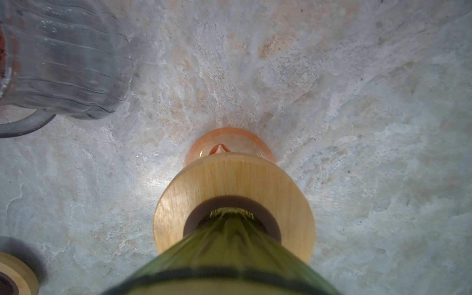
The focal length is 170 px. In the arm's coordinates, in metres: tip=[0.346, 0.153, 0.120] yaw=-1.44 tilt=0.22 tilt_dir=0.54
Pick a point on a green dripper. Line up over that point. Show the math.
Green dripper: pixel (230, 243)
Spot straight below the gripper: (230, 167)
Offset right in the image ≈ 0.005 m
Offset up in the image ≈ 0.018 m (measured parallel to the ground, though from here the point appears below the landing spot)
Image right, in the arm's axes = (cos(yaw), sin(yaw)) = (cos(-1.44), sin(-1.44)) = (0.130, -0.991)
Image up, in the arm's axes = (-sin(yaw), cos(yaw)) = (0.991, 0.130)
Move = offset right * image right + offset up * image up = 0.005 * (0.130, -0.991) + 0.018 * (0.991, 0.130) = (0.018, -0.003) m
Goal = tip + move = (0.346, 0.153) + (0.018, -0.003) = (0.364, 0.150) m
Distance to move = sqrt(0.018^2 + (-0.003)^2) = 0.018 m
Lined up before the move (within 0.02 m)? 0.018 < 0.02, so yes
